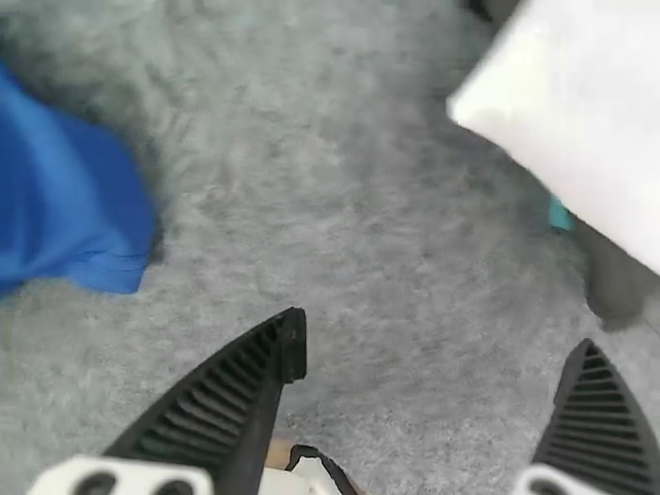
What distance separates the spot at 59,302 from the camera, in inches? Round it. 8in
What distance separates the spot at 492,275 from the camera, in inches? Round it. 8in
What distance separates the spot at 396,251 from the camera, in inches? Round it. 8in
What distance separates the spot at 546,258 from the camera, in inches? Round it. 8in
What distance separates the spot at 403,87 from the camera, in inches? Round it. 7in
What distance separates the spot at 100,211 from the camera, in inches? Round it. 6in
